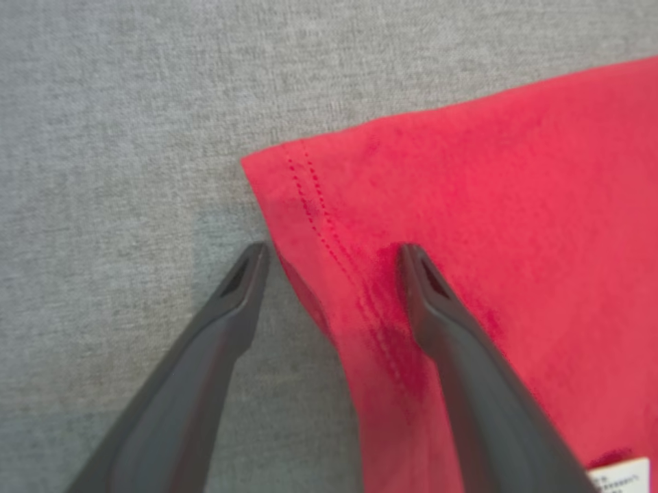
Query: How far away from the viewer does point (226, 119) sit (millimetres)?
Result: About 86 mm
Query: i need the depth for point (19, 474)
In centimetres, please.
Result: About 8.5 cm
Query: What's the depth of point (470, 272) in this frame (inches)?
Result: About 3.8 in
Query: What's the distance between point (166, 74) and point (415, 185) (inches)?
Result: About 2.9 in
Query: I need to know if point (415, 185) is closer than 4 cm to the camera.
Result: No
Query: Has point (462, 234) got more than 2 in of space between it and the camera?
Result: Yes
